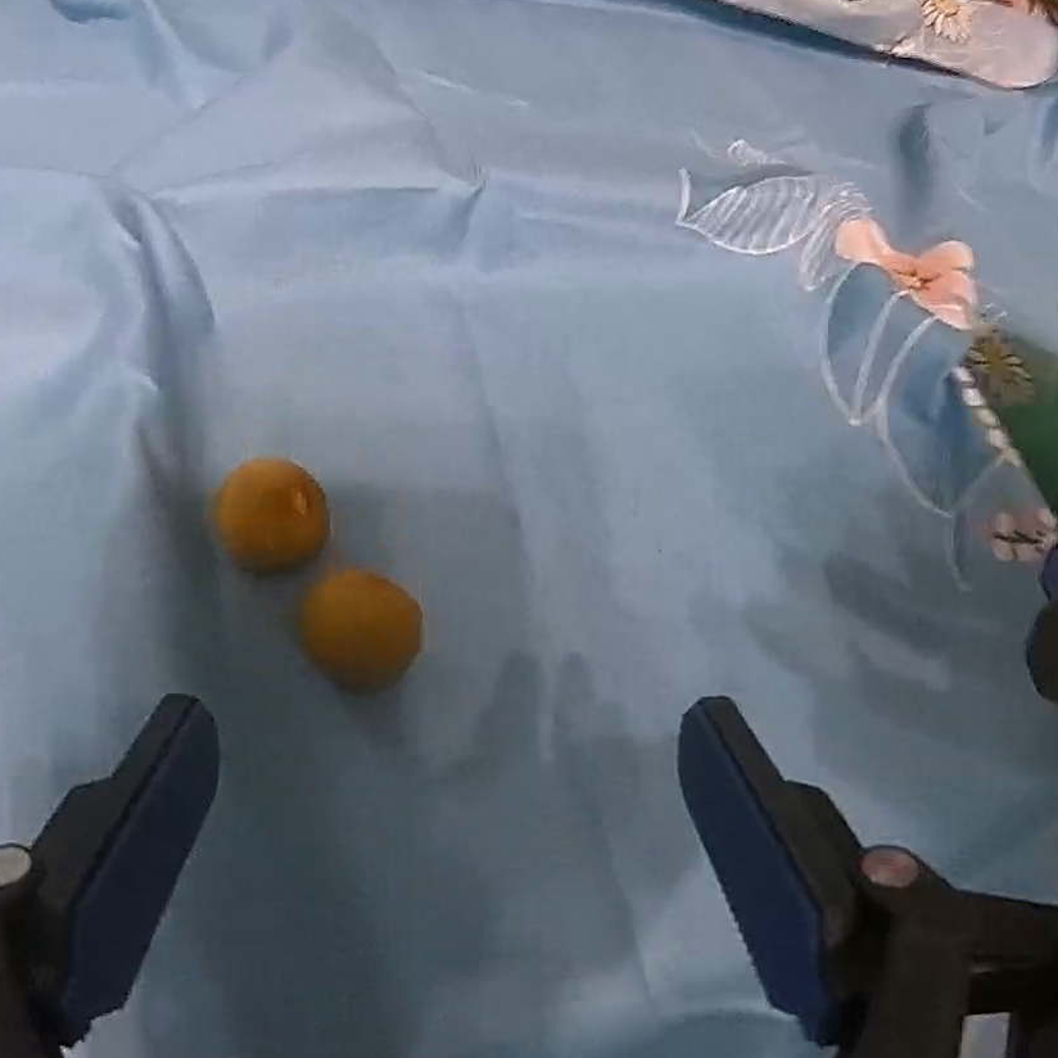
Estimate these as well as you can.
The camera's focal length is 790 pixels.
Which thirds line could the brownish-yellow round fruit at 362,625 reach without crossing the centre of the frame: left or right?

left

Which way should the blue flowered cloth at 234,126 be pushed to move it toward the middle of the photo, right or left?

right

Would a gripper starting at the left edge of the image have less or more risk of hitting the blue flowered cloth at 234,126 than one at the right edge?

more

